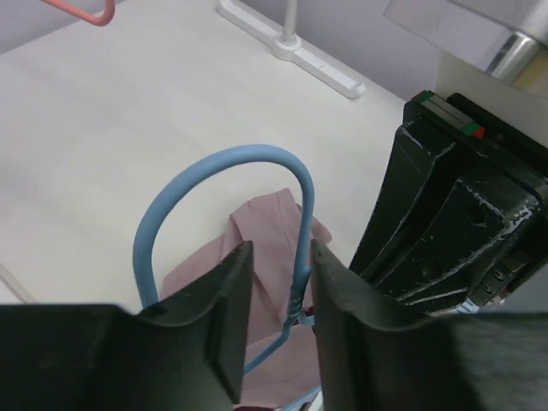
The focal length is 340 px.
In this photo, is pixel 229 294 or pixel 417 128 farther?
pixel 417 128

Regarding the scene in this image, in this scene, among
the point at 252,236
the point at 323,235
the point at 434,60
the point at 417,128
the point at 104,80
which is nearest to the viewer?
the point at 417,128

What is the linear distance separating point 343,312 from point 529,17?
0.237 feet

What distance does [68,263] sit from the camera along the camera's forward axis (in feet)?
1.380

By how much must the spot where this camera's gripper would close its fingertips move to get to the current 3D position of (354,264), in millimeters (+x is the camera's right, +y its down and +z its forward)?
(37, 10, 16)

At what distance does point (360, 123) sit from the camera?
0.623 m

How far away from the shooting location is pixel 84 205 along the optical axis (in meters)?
0.462

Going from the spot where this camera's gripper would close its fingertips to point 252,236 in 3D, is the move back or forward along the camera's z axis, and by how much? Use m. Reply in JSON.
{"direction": "forward", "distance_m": 0.295}

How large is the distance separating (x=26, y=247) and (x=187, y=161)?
0.240 m

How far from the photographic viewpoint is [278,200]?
0.487 meters

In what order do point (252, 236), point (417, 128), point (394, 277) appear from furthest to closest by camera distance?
1. point (252, 236)
2. point (394, 277)
3. point (417, 128)

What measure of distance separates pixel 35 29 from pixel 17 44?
42 millimetres

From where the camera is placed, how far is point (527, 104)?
0.104 meters

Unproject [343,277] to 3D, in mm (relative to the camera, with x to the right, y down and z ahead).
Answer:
(19, 21, 99)

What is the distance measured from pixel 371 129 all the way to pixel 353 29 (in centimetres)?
24.0

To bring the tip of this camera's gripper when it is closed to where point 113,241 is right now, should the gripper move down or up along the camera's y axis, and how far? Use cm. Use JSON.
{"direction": "down", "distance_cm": 2.7}

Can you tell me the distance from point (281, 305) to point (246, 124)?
0.321 meters

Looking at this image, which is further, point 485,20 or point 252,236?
point 252,236

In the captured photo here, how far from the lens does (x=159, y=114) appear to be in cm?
56.0

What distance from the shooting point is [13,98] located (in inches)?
20.86

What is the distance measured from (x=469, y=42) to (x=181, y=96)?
22.64 inches

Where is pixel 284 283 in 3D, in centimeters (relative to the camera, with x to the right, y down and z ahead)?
(0.8, 9.6, 41.3)

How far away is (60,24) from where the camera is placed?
62.7 cm

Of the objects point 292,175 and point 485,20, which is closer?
point 485,20

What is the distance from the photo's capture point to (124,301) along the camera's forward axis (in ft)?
1.341

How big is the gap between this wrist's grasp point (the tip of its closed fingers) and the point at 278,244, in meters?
0.298

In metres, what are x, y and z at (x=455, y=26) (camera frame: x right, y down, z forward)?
(0.043, -0.043, 0.080)
